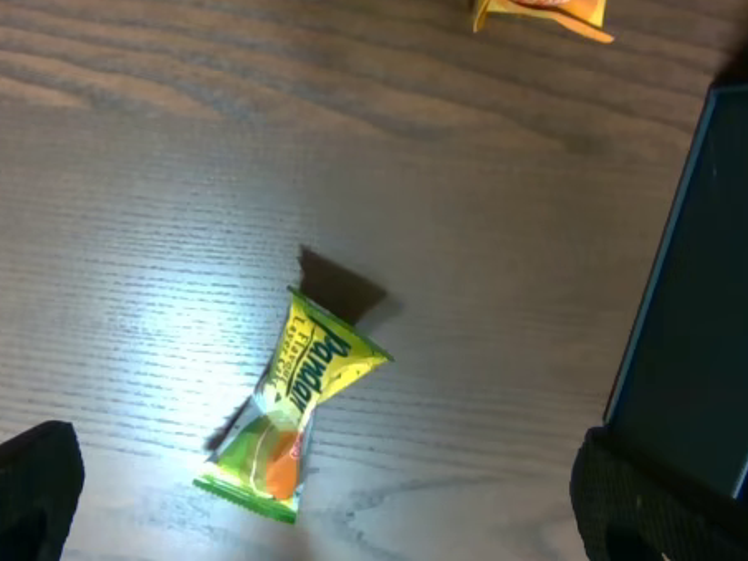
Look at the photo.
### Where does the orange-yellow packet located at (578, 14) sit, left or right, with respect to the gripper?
Right.

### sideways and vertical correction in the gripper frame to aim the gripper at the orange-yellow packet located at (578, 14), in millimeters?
103 millimeters to the right / 68 millimeters up.

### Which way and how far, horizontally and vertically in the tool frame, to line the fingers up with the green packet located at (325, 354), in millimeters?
1 millimeter to the right / 69 millimeters down.

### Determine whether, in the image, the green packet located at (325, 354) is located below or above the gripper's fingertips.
In the image, the green packet located at (325, 354) is above the gripper's fingertips.

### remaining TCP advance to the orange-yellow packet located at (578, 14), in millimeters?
166 millimeters.

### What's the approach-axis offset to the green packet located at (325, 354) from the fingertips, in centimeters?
12.6 centimeters.

